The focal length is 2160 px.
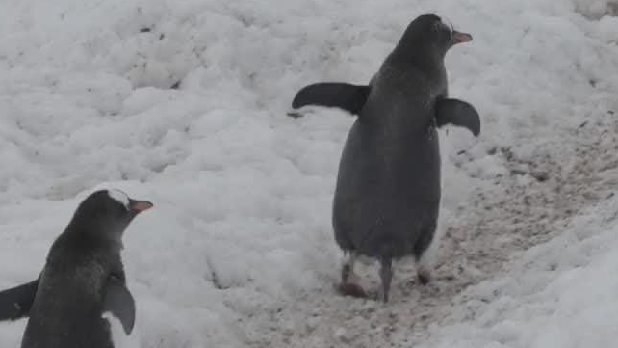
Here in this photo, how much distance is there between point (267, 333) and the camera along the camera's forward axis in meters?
11.5

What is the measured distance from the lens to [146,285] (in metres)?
11.7

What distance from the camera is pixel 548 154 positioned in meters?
14.3

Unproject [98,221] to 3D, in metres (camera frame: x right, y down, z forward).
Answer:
(-0.97, 0.22, 10.01)

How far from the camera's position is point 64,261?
31.7 ft

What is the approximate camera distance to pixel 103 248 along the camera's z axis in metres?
9.91

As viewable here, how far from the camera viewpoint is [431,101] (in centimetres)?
1246

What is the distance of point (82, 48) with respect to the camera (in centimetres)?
1611

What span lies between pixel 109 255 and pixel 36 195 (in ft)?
11.7

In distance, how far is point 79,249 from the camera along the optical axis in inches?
384

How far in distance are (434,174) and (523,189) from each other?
1.80 meters

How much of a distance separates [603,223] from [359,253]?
1424 millimetres

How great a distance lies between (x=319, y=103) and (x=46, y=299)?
3.54m

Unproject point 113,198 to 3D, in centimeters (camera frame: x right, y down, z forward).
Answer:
(-91, 11, 1012)

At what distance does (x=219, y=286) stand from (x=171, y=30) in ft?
14.3

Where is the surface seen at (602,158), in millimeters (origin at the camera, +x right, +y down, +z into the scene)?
(1920, -102, 14064)

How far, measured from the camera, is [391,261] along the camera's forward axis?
1190cm
